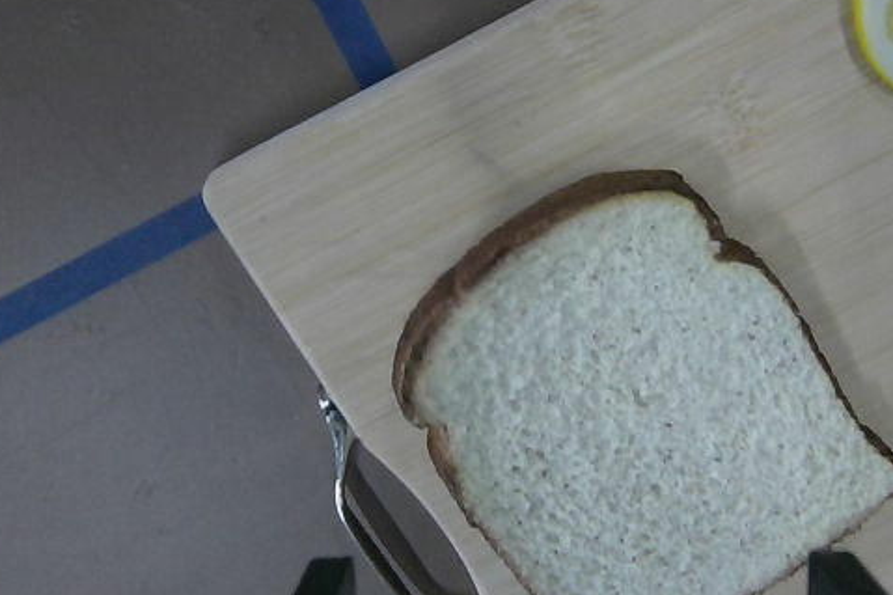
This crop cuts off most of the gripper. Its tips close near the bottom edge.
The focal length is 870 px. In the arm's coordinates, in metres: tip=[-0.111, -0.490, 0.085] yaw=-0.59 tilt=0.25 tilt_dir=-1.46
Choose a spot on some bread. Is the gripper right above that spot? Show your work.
Bread: pixel (623, 390)
Spot straight below the gripper: (517, 422)
Error right in the image ~ 0.028 m
Error up in the image ~ 0.007 m
Image right, in the arm's axes = (cos(yaw), sin(yaw)) = (cos(-0.59), sin(-0.59)) = (0.831, -0.556)
Image up, in the arm's axes = (-sin(yaw), cos(yaw)) = (0.556, 0.831)
Move = error right * image right + error up * image up = 0.028 * (0.831, -0.556) + 0.007 * (0.556, 0.831) = (0.027, -0.010) m
New position = tip + move = (-0.111, -0.490) + (0.027, -0.010) = (-0.084, -0.500) m
Length of the move = sqrt(0.027**2 + (-0.010)**2) = 0.029 m
Lined up (within 0.02 m)? 0.029 >= 0.02, so no
